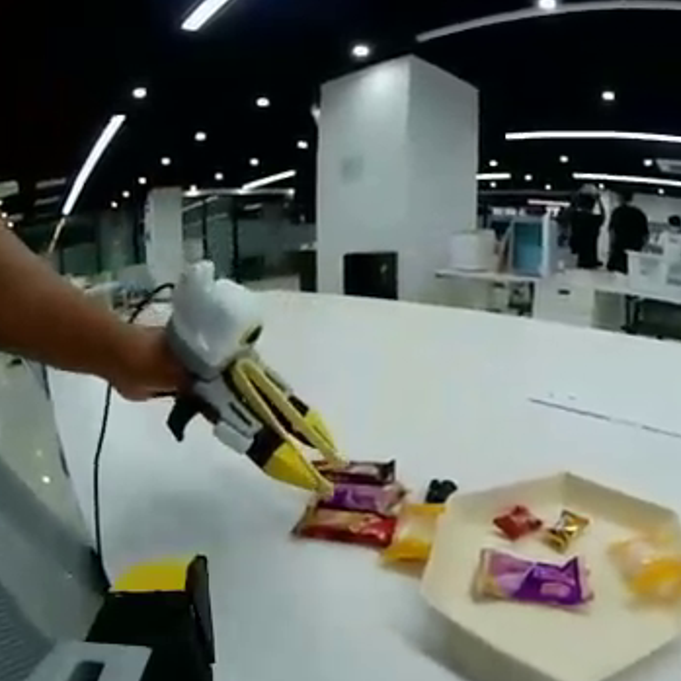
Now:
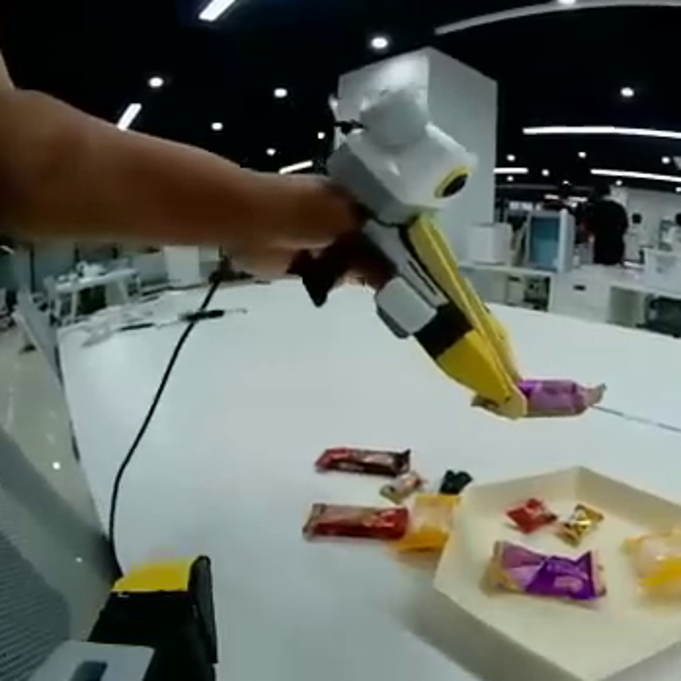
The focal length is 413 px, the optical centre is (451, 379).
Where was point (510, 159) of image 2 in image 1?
[492, 164]
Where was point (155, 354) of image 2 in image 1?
hidden
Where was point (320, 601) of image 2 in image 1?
[309, 613]
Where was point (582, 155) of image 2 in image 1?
[564, 159]
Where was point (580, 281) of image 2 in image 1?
[564, 286]
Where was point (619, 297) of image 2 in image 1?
[604, 300]
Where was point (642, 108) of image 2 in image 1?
[622, 111]
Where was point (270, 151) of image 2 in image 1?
[253, 160]
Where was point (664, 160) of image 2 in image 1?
[646, 163]
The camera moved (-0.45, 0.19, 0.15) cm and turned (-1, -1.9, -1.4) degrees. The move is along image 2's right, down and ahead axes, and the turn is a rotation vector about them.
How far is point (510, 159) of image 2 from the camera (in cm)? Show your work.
Same point in image 1: (492, 164)
Lens distortion: too large to triangulate
Depth by eye ~ 562.7 cm
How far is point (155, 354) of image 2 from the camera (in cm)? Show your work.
Same point in image 1: hidden, so can't triangulate
Depth by eye ~ 76.5 cm
